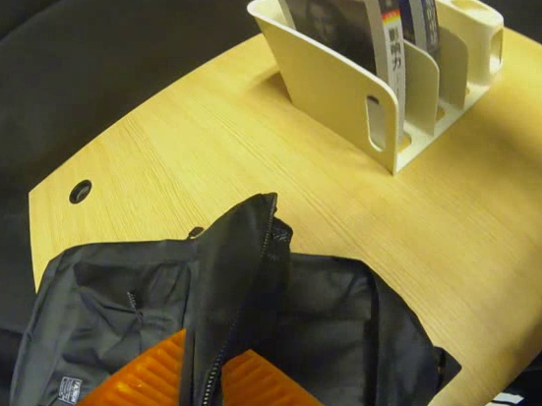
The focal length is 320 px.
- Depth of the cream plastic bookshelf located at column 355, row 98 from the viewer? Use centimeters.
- Around 33.6cm
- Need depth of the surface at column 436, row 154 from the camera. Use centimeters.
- Around 38.7cm
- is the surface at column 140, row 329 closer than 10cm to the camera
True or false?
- False
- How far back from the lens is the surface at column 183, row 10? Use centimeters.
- Around 51.4cm
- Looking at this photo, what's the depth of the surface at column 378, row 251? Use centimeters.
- Around 33.4cm
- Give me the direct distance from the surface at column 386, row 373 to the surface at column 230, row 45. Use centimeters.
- Around 75.5cm
